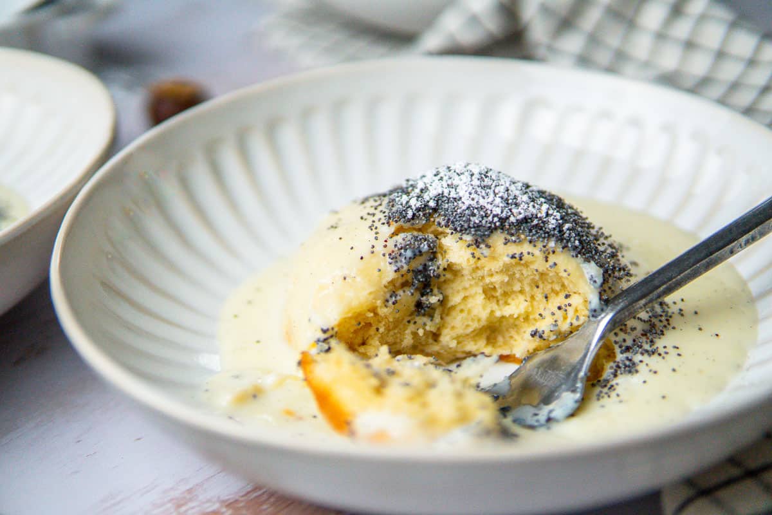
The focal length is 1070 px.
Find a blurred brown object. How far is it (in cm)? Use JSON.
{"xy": [173, 98], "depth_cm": 42.4}
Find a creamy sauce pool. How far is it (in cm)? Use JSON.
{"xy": [594, 420], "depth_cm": 26.8}
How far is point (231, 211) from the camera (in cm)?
36.2
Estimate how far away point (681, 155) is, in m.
0.364
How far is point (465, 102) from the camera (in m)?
0.395
